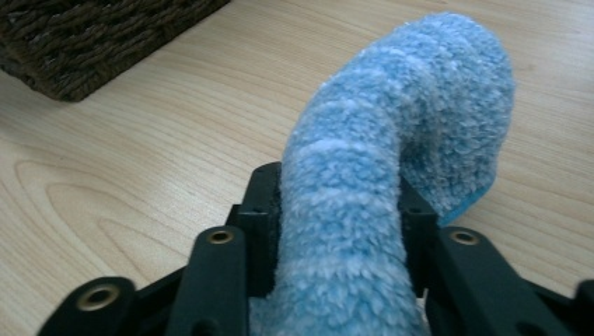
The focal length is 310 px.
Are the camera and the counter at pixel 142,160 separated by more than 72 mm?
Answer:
yes
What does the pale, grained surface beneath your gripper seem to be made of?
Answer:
Wood
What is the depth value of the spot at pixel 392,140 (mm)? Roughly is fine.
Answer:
82 mm
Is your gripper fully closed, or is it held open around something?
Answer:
Held open around something
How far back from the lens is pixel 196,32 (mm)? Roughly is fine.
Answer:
235 mm
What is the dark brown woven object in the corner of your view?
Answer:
Basket
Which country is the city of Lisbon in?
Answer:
Portugal
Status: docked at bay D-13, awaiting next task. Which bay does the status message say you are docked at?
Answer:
Bay D-13
